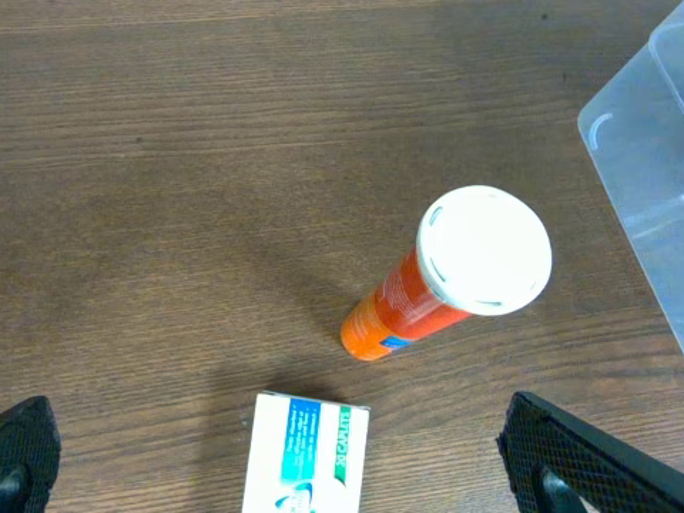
the white cap at (485, 254) span across (cm): 3.4
the white cap at (485, 254) to the box at (307, 453) straight line (cm): 12.5
which nearer the box at (307, 453) or the white cap at (485, 254): white cap
